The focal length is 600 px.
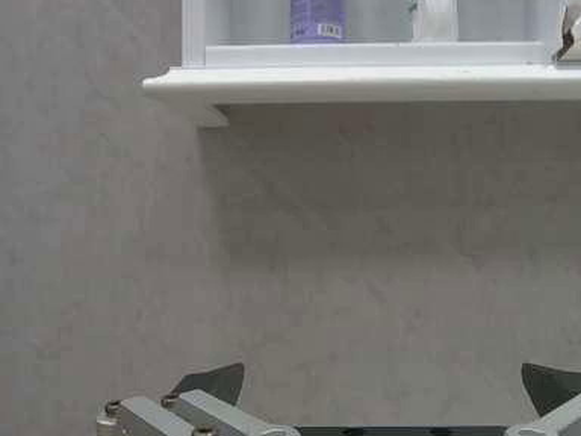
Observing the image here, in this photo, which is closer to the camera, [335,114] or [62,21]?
[335,114]

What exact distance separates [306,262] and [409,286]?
0.314ft

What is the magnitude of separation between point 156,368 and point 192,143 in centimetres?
21.1

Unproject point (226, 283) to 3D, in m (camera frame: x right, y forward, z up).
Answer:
(-0.057, 0.552, -0.061)

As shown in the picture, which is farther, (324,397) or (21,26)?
(21,26)

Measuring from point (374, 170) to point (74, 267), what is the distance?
0.292 m

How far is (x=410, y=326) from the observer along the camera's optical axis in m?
0.527

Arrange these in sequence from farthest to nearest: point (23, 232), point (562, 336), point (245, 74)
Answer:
point (23, 232) → point (562, 336) → point (245, 74)

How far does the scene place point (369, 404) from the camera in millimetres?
530

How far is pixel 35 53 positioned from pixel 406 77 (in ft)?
1.197

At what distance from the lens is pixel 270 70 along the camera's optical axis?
16.98 inches

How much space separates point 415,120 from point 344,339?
20.9cm

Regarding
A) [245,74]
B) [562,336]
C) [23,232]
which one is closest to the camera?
[245,74]

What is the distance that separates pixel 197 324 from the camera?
555 millimetres

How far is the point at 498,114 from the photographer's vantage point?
1.710 feet

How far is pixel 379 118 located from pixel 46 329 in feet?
1.199

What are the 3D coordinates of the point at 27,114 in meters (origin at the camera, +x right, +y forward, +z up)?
(-0.243, 0.584, 0.096)

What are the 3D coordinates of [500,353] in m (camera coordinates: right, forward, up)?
(0.189, 0.516, -0.122)

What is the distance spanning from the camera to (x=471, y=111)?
0.525m

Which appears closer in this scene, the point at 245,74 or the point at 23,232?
the point at 245,74

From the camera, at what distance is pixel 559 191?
512 millimetres

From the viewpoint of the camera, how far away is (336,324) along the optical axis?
1.761 feet

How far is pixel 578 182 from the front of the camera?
51.0cm
